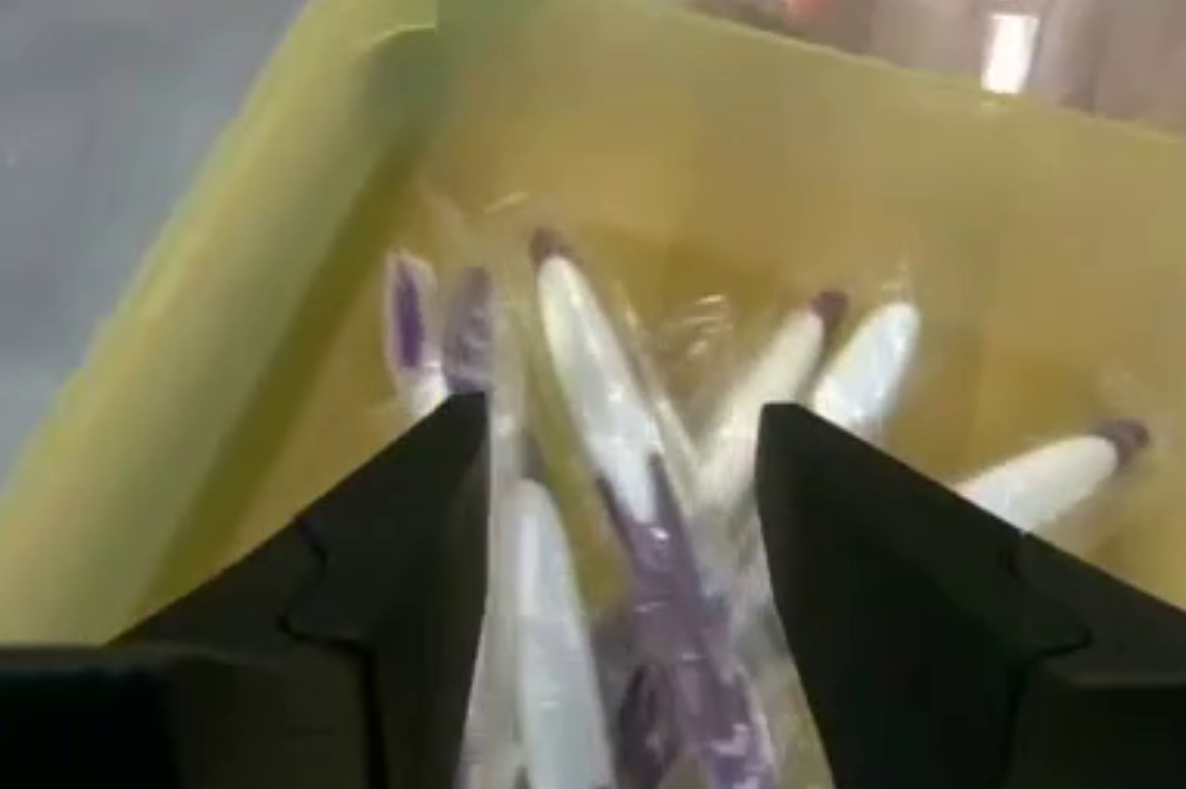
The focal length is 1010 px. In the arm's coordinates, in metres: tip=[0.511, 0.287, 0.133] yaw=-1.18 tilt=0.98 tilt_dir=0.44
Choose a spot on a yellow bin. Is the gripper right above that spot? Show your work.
Yellow bin: pixel (1144, 278)
Spot straight below the gripper: (636, 640)
Offset right in the picture ≈ 0.099 m
Offset up in the picture ≈ 0.063 m
Picture right, in the arm's axes = (cos(yaw), sin(yaw)) = (cos(-1.18), sin(-1.18)) = (0.381, -0.925)
Picture up, in the arm's axes = (-sin(yaw), cos(yaw)) = (0.925, 0.381)
Move = offset right × picture right + offset up × picture up = 0.099 × (0.381, -0.925) + 0.063 × (0.925, 0.381) = (0.096, -0.068) m
Target = tip + move = (0.511, 0.287) + (0.096, -0.068) = (0.607, 0.219) m
Length of the move = √(0.096² + (-0.068)²) = 0.118 m
Lined up (within 0.02 m)? 0.118 ≥ 0.02, so no
